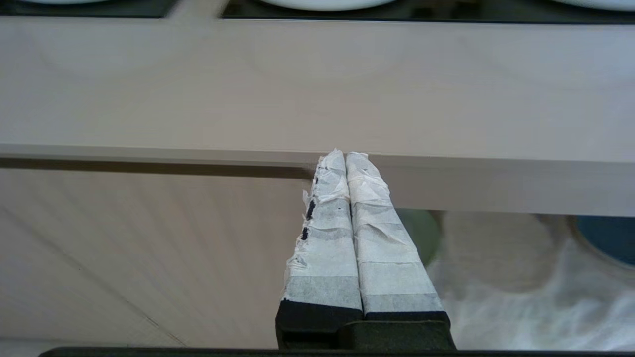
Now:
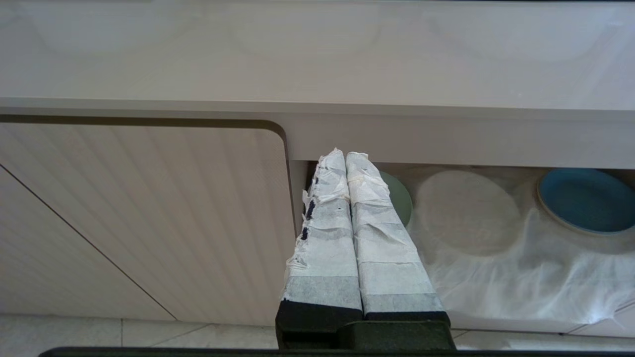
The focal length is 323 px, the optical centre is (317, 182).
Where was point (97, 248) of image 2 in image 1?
[104, 286]
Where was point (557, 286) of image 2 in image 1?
[598, 324]
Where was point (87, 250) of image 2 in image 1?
[92, 288]
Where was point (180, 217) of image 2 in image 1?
[194, 262]
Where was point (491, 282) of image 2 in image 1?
[525, 320]
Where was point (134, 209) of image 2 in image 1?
[145, 254]
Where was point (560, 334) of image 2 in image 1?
out of view
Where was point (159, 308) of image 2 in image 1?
[168, 337]
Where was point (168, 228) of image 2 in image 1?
[181, 271]
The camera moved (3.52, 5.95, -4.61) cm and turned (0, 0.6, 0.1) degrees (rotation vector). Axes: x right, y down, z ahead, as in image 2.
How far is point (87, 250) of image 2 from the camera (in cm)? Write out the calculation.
Match in image 1: (92, 288)
Lens distortion: small
Corrected for the turn = (92, 288) rotated by (0, -0.6, -0.1) degrees = (87, 289)
Shift in y = 289 - 250 = 39 px
Pixels from centre = 289 - 182 = 107 px
Depth = (focal length × move down - pixels from centre × move ahead) / shift = (323 × 5.95 - 107 × (-4.61)) / 39 = (1921.85 - (-493.27)) / 39 = 2415.12 / 39 = 61.9 cm
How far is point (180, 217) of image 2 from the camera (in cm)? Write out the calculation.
Match in image 1: (194, 262)
Lens distortion: small
Corrected for the turn = (194, 262) rotated by (0, -0.6, -0.1) degrees = (190, 263)
Shift in y = 263 - 217 = 46 px
Pixels from centre = 263 - 182 = 81 px
Depth = (focal length × move down - pixels from centre × move ahead) / shift = (323 × 5.95 - 81 × (-4.61)) / 46 = (1921.85 - (-373.41)) / 46 = 2295.26 / 46 = 49.9 cm
